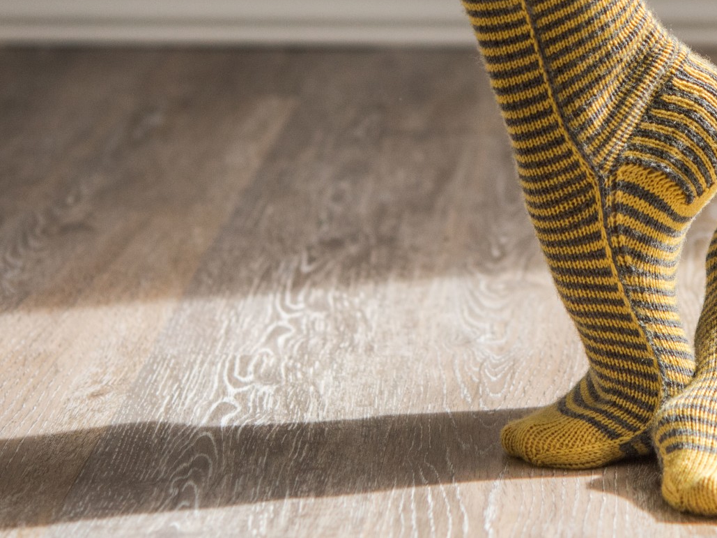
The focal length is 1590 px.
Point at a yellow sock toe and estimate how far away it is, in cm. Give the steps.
Position in the image: (559, 442)
Edges: (500, 432), (628, 453)
Size in pixels = √((628 − 500)² + (453 − 432)²) = 130 px
Physical size ≈ 7.9 cm
Distance from the camera = focal length × physical size / size in pixels = 1590 × 7.9 / 130 = 96.6 cm
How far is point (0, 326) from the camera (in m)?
1.224
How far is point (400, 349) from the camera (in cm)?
116.7
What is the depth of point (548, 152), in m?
0.949
